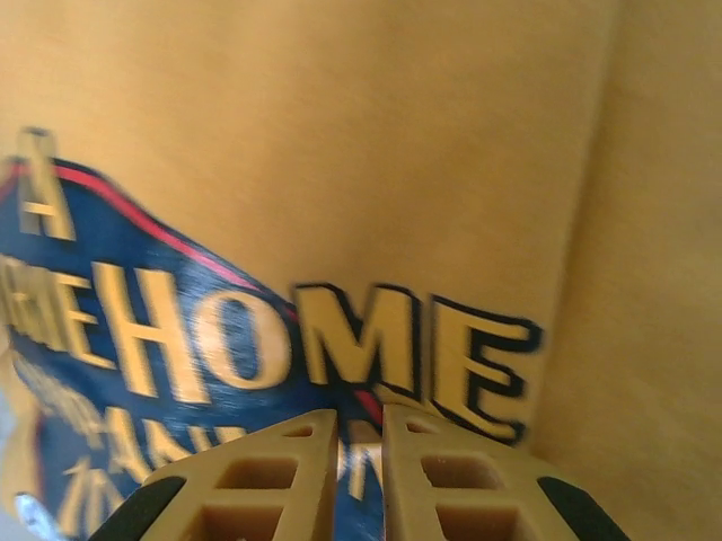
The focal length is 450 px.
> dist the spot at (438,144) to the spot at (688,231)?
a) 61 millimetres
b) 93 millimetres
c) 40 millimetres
c
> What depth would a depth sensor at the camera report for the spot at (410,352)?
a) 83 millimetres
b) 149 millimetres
a
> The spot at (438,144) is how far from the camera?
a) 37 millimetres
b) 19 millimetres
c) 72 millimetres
c
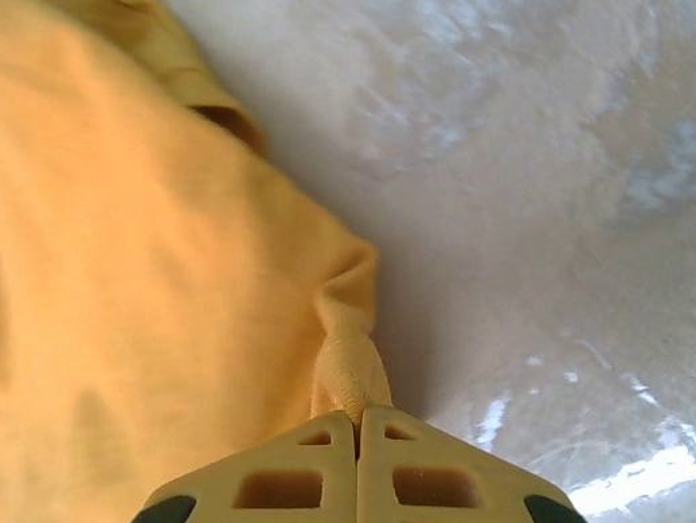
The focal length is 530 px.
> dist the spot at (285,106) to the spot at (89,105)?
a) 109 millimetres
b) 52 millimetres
b
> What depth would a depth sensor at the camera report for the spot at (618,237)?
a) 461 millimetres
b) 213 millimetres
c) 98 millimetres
c
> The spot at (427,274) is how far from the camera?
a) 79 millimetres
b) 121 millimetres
b
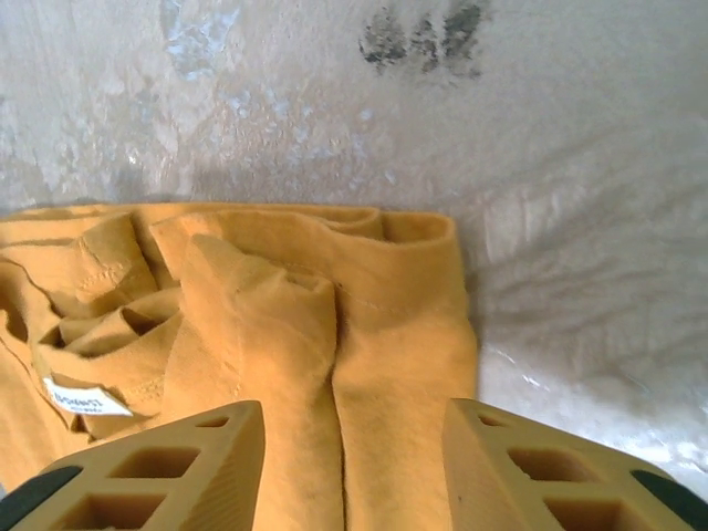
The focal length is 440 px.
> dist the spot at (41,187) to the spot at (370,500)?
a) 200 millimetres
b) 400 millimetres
a
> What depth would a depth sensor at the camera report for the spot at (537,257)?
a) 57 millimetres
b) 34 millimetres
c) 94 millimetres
c
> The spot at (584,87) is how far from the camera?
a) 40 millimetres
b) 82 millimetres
b
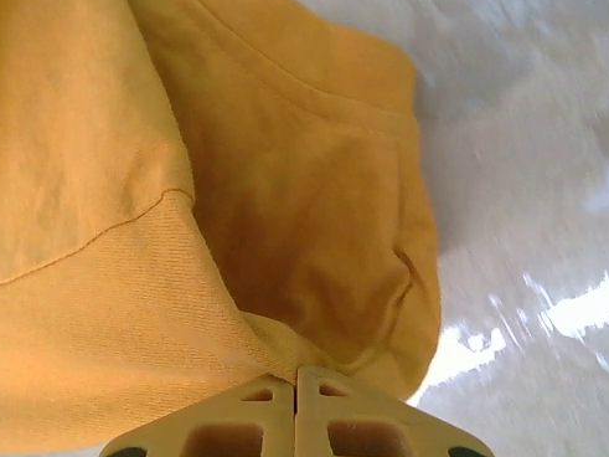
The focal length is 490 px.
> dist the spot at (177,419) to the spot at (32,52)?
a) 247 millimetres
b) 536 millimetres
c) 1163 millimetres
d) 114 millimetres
d
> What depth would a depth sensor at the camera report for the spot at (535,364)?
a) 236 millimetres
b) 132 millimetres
b
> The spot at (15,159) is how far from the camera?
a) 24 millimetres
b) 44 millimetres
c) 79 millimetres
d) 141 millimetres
d
